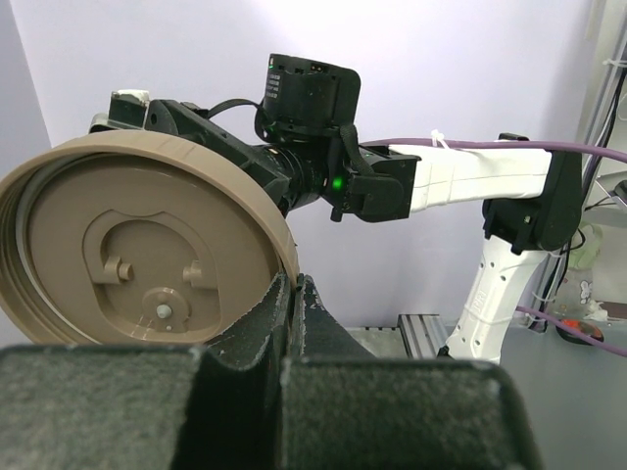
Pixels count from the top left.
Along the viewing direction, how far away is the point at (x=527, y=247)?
449 mm

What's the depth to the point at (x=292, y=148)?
303 mm

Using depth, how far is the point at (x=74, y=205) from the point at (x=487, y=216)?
477 mm

